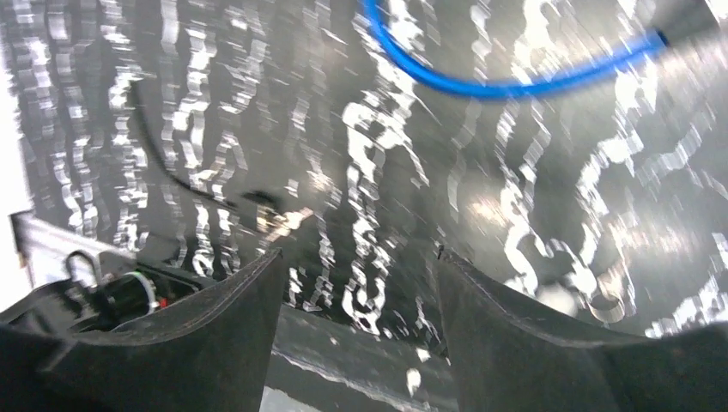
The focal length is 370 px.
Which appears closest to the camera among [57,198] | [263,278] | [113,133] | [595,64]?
[263,278]

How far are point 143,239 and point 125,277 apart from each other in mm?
53

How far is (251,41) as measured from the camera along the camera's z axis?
13.89 inches

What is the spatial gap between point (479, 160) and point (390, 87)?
0.094m

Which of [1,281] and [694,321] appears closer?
[694,321]

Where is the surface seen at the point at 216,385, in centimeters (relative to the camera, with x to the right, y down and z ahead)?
(-3.1, 3.7, 7.7)

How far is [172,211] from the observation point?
1.483ft

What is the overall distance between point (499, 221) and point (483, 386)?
225mm

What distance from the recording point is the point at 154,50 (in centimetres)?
40.7

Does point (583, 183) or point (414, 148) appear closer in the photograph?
point (583, 183)

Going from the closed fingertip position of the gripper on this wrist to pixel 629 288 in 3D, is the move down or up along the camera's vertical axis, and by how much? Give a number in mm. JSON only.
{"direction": "down", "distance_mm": 38}

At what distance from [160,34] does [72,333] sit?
0.329 metres

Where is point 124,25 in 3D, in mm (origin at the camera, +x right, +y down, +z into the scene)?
(-273, -210, 418)

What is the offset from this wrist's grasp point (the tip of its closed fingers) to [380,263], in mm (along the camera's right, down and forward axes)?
(17, 31, 199)

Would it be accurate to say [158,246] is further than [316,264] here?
Yes

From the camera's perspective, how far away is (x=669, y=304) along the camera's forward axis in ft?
0.851

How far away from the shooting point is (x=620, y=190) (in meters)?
0.257

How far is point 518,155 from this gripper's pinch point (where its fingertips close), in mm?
185

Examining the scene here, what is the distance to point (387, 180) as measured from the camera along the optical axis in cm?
32.7

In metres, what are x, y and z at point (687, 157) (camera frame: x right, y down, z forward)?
(0.208, -0.034, 0.237)

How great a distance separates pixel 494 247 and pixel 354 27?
0.706 feet

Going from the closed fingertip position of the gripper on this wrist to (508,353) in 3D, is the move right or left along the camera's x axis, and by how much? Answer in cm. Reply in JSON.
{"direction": "right", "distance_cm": 3.0}

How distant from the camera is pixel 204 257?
44.6 centimetres

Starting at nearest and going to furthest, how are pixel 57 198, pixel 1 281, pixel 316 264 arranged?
pixel 316 264 → pixel 57 198 → pixel 1 281

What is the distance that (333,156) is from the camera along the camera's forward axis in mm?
344

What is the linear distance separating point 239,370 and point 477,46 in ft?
0.880

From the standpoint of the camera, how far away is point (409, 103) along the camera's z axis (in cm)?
30.4
